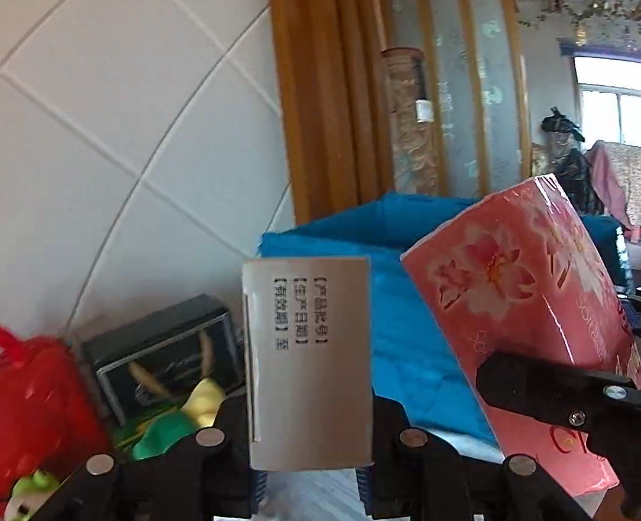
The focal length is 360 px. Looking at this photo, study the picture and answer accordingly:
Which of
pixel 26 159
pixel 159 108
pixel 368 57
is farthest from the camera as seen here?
pixel 368 57

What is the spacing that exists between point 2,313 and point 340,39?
1188 millimetres

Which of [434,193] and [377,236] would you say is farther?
[434,193]

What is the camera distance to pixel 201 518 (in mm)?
53

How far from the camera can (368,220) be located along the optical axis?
0.84 metres

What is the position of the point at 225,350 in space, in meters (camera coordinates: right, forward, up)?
(-0.179, 0.657, -0.169)

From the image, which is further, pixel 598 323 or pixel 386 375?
pixel 386 375

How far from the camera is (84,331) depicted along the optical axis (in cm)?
64.4

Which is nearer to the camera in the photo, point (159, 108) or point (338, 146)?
point (159, 108)

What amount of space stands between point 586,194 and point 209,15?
3673 millimetres

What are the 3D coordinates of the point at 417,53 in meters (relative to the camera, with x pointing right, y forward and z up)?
(0.421, 1.336, 0.887)

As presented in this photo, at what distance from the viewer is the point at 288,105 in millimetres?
946

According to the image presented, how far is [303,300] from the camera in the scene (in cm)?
7.2

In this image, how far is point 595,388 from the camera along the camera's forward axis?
3.25 inches

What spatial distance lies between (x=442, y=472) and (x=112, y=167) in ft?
2.62

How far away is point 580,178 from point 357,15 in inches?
121.62

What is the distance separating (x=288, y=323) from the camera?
0.233 feet

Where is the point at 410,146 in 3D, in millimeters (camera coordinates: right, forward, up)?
(374, 1433, 476)

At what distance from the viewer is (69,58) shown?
0.53 metres

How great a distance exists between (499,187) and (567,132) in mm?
2521

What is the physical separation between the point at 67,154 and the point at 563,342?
79.2 cm

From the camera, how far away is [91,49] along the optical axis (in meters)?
0.56

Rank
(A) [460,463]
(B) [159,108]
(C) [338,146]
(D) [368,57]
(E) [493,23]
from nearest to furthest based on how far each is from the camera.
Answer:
(A) [460,463] → (B) [159,108] → (C) [338,146] → (D) [368,57] → (E) [493,23]
